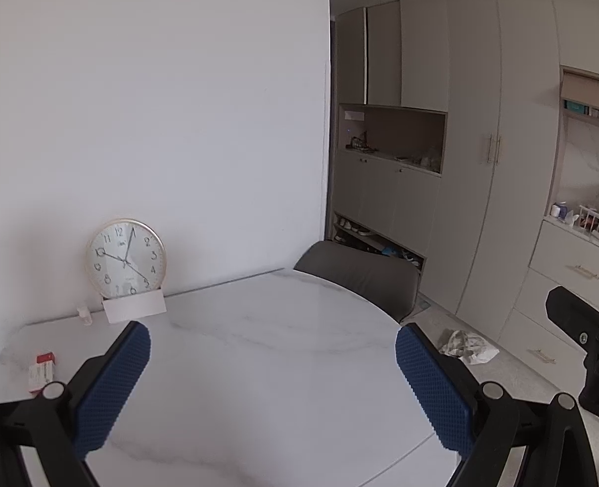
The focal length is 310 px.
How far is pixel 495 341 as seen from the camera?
5.629ft

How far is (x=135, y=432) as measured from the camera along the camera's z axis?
48.7 cm

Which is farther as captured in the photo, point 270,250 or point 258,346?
point 270,250

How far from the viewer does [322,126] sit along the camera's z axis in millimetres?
1048

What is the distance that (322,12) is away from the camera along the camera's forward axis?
85.7 centimetres

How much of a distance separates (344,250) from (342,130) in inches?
77.77

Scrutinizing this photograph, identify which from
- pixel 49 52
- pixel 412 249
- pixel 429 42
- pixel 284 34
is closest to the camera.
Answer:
pixel 49 52

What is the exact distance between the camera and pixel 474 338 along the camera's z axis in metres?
1.717

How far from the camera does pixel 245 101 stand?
2.807 feet

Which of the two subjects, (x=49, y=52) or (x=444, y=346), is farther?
(x=444, y=346)

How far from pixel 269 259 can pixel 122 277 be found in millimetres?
536

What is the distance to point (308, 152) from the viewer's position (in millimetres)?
1053

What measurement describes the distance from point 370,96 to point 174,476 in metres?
2.631

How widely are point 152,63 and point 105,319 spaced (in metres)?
0.786

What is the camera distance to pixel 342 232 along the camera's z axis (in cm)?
312.3

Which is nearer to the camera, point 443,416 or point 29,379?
point 443,416

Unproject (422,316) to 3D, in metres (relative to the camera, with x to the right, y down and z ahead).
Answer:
(0.914, 0.532, 2.083)

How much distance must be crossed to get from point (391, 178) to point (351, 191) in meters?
0.526

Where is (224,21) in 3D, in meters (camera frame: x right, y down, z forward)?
(-0.205, -0.661, 0.710)

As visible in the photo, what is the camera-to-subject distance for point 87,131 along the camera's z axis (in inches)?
24.82

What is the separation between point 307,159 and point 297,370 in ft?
2.322

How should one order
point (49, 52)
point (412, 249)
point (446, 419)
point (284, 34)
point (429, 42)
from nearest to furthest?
point (446, 419) < point (49, 52) < point (284, 34) < point (429, 42) < point (412, 249)

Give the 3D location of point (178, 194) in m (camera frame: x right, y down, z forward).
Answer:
(-0.358, -0.148, 0.851)
